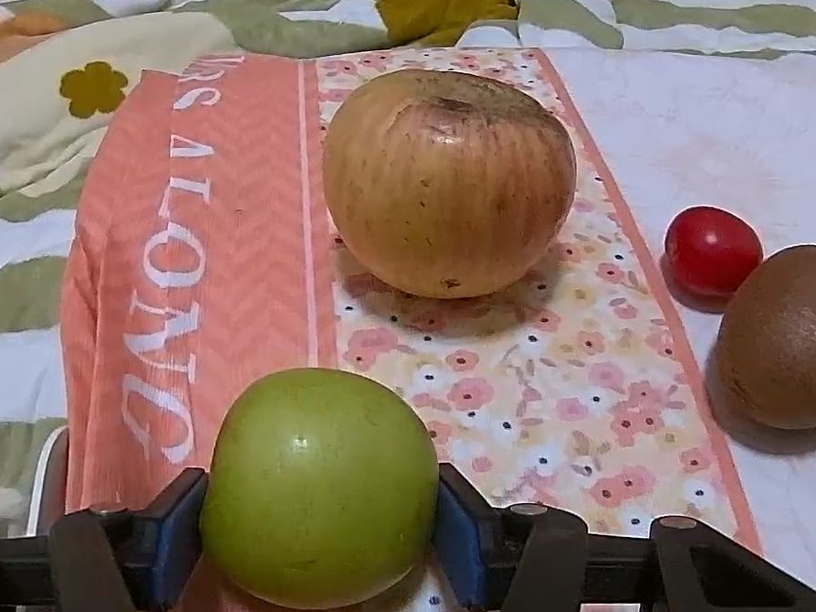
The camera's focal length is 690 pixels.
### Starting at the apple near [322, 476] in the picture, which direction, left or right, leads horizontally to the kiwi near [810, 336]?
right

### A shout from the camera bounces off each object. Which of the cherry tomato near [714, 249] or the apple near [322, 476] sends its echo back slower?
the cherry tomato

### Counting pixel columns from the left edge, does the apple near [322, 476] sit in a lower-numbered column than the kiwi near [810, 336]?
yes

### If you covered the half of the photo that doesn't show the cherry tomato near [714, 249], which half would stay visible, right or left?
right

